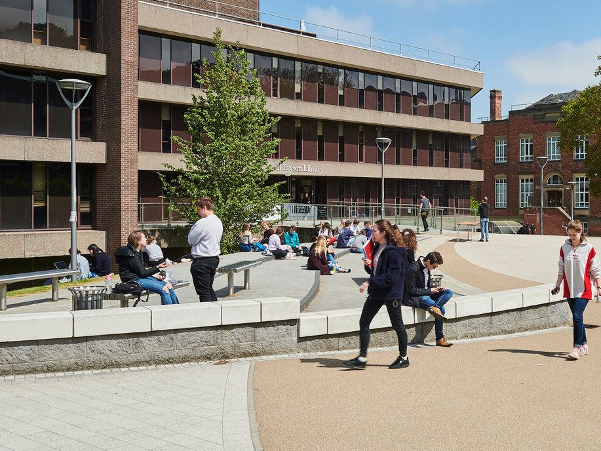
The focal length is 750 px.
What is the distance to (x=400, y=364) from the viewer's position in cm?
887

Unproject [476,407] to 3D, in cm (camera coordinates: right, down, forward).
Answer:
(170, 175, 707)

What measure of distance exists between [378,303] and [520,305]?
363 centimetres

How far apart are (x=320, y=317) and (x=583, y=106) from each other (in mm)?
36720

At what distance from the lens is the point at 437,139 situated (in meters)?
52.2

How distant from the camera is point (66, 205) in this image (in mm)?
31205

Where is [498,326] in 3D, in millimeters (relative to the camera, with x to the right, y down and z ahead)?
(3071, 1570, 11345)

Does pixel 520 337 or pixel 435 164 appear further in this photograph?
pixel 435 164

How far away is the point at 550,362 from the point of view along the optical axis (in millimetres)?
9157

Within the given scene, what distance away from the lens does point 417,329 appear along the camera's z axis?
10563 millimetres

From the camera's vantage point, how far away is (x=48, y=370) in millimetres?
8771

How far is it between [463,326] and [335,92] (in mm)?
35606

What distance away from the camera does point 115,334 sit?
8953 mm

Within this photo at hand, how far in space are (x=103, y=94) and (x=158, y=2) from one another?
838cm

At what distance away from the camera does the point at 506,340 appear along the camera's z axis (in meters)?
10.9

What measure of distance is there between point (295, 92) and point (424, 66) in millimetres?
11573

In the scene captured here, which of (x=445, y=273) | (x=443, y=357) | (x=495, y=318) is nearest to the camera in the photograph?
(x=443, y=357)

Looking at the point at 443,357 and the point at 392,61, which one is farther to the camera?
the point at 392,61

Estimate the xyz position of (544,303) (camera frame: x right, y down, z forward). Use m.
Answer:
(3.97, 1.27, 11.80)

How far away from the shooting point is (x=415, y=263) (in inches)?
413

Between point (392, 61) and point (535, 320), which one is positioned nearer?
point (535, 320)

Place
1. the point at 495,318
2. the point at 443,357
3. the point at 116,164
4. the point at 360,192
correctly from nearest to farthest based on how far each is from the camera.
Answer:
the point at 443,357
the point at 495,318
the point at 116,164
the point at 360,192

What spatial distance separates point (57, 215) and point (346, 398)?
25630mm
